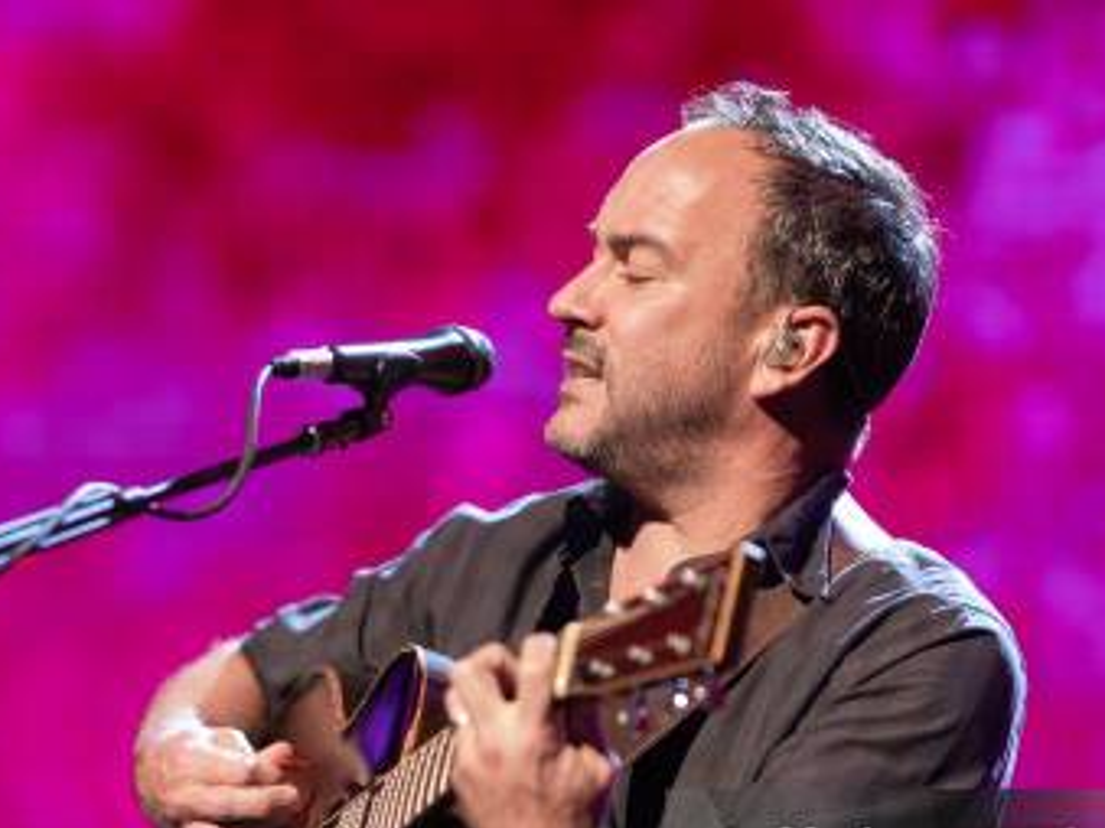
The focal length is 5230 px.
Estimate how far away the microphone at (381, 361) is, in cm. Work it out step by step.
Opposite edges: (271, 360), (496, 359)
Physical size parallel to the image plane ≈ 23.6 cm
Size in pixels = sqrt((496 - 271)^2 + (360 - 359)^2) = 225 px
Depth = focal length * physical size / size in pixels = 5230 * 23.6 / 225 = 548.6 cm
